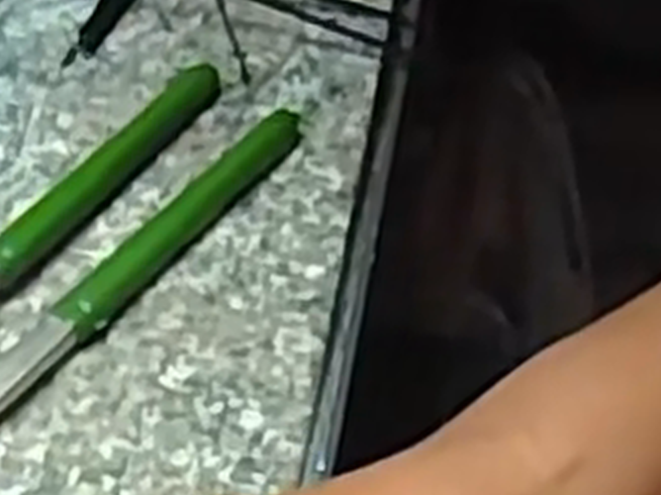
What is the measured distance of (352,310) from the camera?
1.386 feet

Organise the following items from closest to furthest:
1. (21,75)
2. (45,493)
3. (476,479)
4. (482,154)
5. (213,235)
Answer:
(476,479) < (45,493) < (213,235) < (21,75) < (482,154)

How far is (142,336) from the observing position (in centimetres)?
40.3

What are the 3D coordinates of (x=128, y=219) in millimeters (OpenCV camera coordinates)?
(-60, -8, 430)

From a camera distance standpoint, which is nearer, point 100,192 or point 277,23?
point 100,192

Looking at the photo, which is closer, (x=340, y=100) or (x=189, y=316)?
(x=189, y=316)

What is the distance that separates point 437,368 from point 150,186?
0.791 ft

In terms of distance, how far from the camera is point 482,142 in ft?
3.141

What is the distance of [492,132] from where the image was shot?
96.4 cm

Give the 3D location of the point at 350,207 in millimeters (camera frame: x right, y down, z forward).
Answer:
(6, -12, 431)

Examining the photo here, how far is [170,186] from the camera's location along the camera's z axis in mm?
438

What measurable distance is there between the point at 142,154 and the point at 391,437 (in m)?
0.242

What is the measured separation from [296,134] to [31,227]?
87 millimetres

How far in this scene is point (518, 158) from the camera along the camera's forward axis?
0.968 metres

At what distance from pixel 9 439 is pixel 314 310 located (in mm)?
92

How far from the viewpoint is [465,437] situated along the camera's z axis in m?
0.306

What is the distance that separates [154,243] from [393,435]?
251 mm

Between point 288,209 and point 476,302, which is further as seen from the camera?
point 476,302

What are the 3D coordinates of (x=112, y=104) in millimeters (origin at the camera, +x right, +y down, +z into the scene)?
(-69, -46, 460)

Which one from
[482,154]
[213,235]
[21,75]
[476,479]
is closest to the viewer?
[476,479]

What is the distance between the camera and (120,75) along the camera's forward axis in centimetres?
46.8

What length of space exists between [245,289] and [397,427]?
241 mm

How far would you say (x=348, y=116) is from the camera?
0.455 m
